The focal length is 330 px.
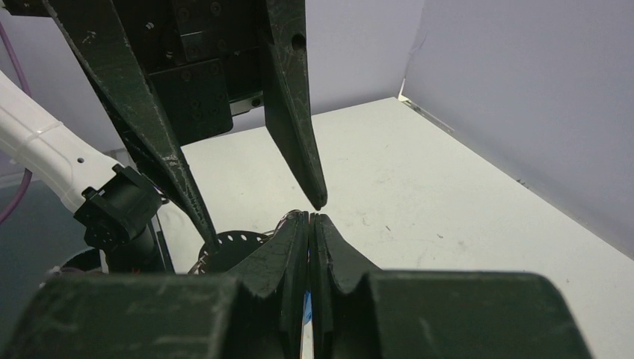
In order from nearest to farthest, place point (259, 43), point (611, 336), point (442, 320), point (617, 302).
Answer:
point (442, 320) → point (259, 43) → point (611, 336) → point (617, 302)

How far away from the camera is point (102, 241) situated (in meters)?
0.396

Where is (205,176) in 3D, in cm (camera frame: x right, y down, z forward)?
(-21.4, -0.4, 63.5)

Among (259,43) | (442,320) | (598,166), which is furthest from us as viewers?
(598,166)

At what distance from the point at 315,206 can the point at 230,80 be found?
3.33 inches

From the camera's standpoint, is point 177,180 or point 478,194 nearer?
point 177,180

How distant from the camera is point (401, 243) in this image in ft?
1.809

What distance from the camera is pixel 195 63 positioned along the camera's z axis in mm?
163

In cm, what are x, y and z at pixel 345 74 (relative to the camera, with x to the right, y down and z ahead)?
(8.1, -27.4, 84.9)

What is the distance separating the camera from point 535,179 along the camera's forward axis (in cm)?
72.1

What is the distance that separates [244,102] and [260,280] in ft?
0.479

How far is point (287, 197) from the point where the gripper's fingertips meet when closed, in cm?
46.6

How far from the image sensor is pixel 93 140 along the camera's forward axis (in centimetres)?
62.5

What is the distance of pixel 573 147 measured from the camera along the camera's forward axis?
2.100 ft

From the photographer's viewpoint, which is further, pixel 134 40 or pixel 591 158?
pixel 591 158

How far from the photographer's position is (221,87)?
179 millimetres

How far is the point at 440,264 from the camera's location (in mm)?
524

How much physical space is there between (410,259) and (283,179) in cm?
28.1

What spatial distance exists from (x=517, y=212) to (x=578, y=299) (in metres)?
0.186

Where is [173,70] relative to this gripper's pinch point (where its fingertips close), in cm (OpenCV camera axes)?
(-6.7, -7.2, 1.0)

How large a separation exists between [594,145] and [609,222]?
6.08 inches

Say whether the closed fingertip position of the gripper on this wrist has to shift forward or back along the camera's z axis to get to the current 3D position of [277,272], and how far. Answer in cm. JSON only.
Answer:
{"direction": "back", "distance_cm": 7.1}

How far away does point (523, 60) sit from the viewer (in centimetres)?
67.1

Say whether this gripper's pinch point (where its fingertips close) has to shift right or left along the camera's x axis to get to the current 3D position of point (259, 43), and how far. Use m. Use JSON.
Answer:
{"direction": "left", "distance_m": 0.024}

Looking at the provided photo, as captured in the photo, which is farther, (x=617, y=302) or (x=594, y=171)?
(x=594, y=171)

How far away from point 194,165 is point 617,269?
0.792m

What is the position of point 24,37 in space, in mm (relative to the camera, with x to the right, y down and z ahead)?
(-435, -211, 481)
